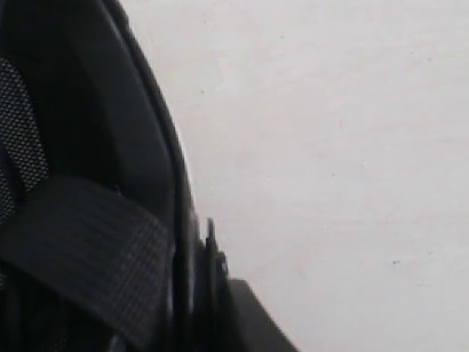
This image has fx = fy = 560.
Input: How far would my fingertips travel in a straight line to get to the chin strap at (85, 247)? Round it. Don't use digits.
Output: three centimetres
